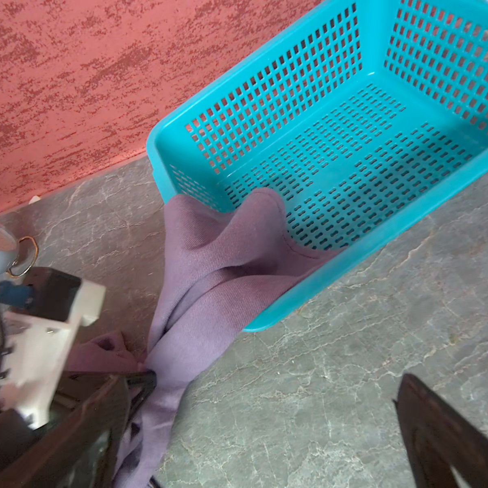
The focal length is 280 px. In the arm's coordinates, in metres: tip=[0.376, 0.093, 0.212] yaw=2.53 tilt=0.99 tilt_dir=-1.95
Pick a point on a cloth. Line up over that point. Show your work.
Cloth: at (235, 258)
Where the gripper would land: (324, 391)
Gap right in the picture: about -0.050 m
Gap up in the picture: about 0.093 m
Picture right, in the arm's axes = (cos(yaw), sin(yaw)) = (cos(2.53), sin(2.53)) = (-0.819, 0.574)
Picture up, in the arm's axes = (-sin(yaw), cos(yaw)) = (-0.574, -0.819)
Move = gap right * picture right + gap up * picture up = -0.050 * (-0.819, 0.574) + 0.093 * (-0.574, -0.819) = (-0.012, -0.105) m
New position = tip + move = (0.376, 0.093) + (-0.012, -0.105) = (0.364, -0.012) m
Length of the move = sqrt((-0.012)^2 + (-0.105)^2) = 0.106 m
Lined up before the move (within 0.02 m)? 0.106 >= 0.02, so no
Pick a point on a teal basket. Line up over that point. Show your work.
Teal basket: at (389, 99)
Where the gripper would land: (324, 391)
Gap right in the picture: about 0.126 m
Gap up in the picture: about 0.323 m
Picture right, in the arm's axes = (cos(yaw), sin(yaw)) = (cos(2.53), sin(2.53)) = (-0.819, 0.574)
Picture up, in the arm's axes = (-sin(yaw), cos(yaw)) = (-0.574, -0.819)
Move = gap right * picture right + gap up * picture up = 0.126 * (-0.819, 0.574) + 0.323 * (-0.574, -0.819) = (-0.289, -0.192) m
New position = tip + move = (0.376, 0.093) + (-0.289, -0.192) = (0.087, -0.099) m
Length of the move = sqrt((-0.289)^2 + (-0.192)^2) = 0.347 m
Lined up before the move (within 0.02 m)? 0.347 >= 0.02, so no
